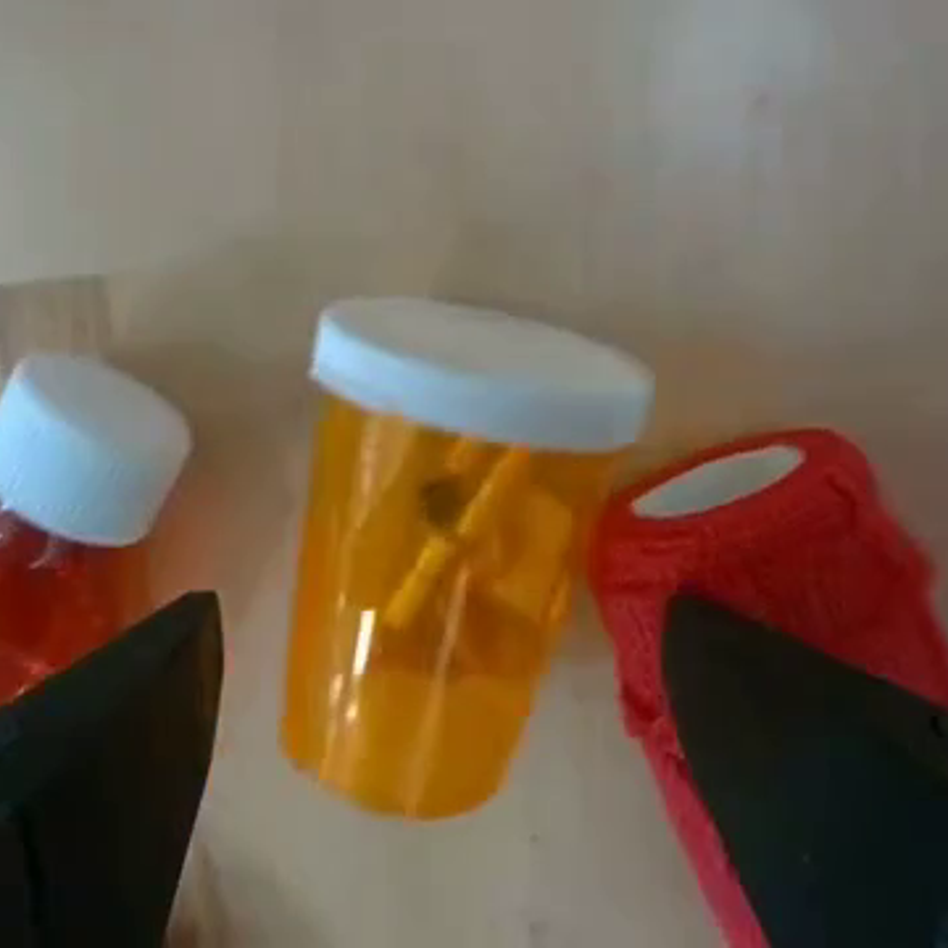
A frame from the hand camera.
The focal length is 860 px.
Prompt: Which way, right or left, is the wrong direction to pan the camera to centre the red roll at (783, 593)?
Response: left

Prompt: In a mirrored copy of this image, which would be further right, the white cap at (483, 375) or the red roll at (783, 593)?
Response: the white cap

